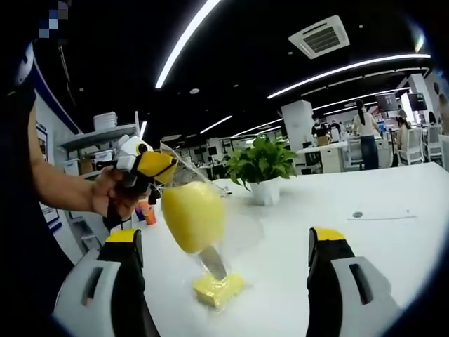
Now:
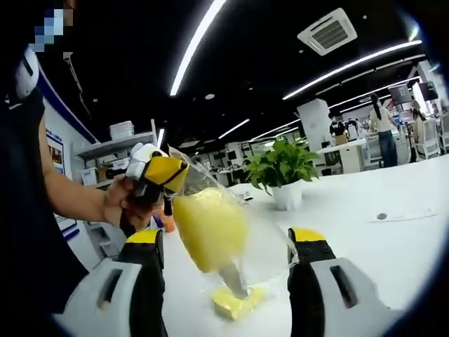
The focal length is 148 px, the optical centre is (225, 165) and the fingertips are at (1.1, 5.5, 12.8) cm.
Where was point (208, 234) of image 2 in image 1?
[194, 224]
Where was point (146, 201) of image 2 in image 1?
[136, 192]
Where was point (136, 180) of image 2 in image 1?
[127, 172]
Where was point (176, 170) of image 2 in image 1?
[167, 165]
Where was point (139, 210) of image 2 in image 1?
[127, 200]
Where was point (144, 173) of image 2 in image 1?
[135, 166]
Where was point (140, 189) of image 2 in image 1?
[131, 181]
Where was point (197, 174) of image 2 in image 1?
[184, 169]
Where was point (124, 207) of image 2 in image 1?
[112, 197]
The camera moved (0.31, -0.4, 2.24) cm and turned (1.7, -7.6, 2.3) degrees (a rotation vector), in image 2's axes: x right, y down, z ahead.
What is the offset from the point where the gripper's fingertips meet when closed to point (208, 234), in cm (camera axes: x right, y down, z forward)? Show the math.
In image 1: (194, 224)
Lens distortion: too large to triangulate
Estimated depth ~ 10.3 cm
Right of the camera ~ -1.3 cm
Down from the camera ~ 5.2 cm
Offset = (right, down, depth) - fingertips = (-1.3, 5.2, 10.3) - (1.1, 5.5, 12.8) = (-2.4, -0.3, -2.5) cm
Between the fingers? maybe
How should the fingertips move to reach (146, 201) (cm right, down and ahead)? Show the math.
In image 1: (136, 192)
Lens distortion: too large to triangulate
Estimated depth ~ 19.0 cm
Right of the camera ~ -11.5 cm
Down from the camera ~ 5.3 cm
Offset = (right, down, depth) - fingertips = (-11.5, 5.3, 19.0) - (1.1, 5.5, 12.8) = (-12.6, -0.2, 6.2) cm
Between the fingers? no
